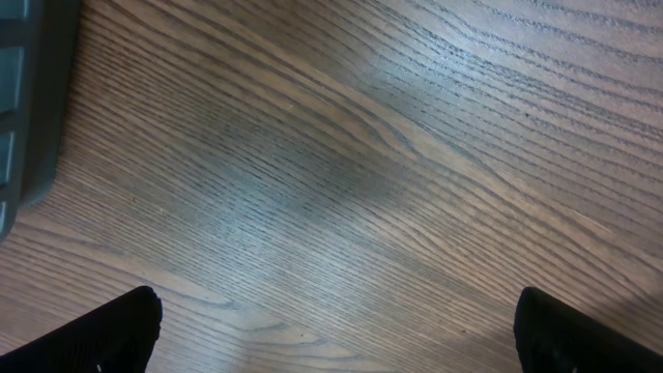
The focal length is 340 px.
Please tell me the depth of the surface at x=452, y=333 as seen from the camera. [centimetres] 23.6 cm
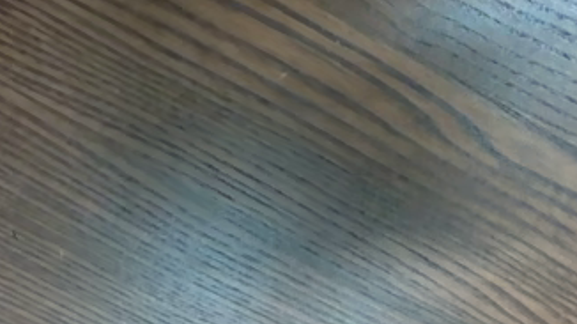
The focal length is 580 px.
Please tell me the depth of the surface at x=36, y=308 as seen from the camera. [centimetres] 22.6 cm
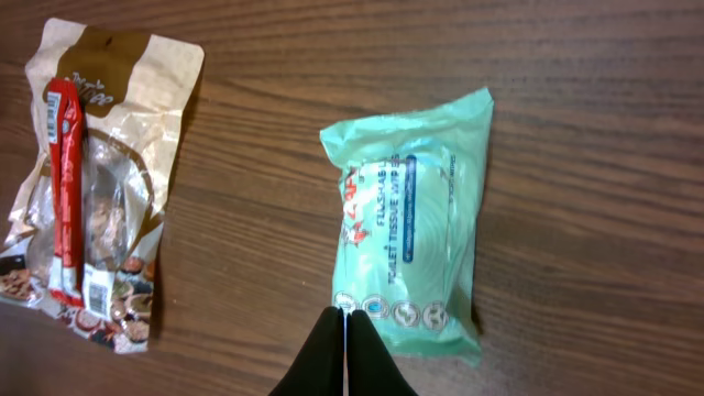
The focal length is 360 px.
Please tell me the depth of the surface at x=106, y=68 as seen from the camera. [centimetres] 23.7 cm
